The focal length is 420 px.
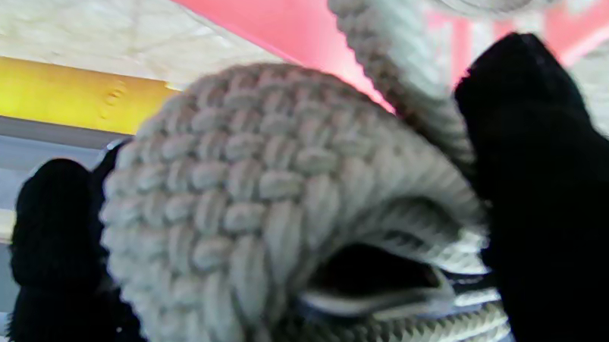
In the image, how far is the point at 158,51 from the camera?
1.128 ft

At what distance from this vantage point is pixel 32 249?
0.289ft

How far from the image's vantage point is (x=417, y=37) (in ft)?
0.207

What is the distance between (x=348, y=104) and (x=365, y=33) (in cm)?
1.1

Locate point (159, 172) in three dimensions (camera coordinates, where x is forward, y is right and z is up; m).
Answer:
(0.061, -0.022, 0.000)

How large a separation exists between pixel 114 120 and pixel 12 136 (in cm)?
9.4

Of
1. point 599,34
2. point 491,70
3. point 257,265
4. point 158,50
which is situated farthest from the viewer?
point 158,50

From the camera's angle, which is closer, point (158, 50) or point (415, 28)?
point (415, 28)

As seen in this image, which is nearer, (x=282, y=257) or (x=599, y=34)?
(x=282, y=257)

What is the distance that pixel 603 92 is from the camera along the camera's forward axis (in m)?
0.360

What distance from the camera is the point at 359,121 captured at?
6.0 centimetres

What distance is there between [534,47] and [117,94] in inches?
15.22

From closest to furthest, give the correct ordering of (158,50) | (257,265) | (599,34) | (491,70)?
(257,265) → (491,70) → (599,34) → (158,50)

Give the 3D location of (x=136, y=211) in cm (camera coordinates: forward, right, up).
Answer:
(6.1, -2.6, -0.6)

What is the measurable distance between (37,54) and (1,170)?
0.368 ft

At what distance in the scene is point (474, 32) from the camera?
21.2 centimetres

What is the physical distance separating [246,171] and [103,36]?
32.8 cm

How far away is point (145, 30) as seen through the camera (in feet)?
1.026

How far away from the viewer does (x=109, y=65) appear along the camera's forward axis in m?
0.376

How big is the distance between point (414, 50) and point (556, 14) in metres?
0.164

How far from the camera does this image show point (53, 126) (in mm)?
371

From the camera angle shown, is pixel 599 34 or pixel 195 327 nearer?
pixel 195 327

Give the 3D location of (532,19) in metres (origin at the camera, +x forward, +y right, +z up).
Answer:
(0.196, 0.099, 0.066)
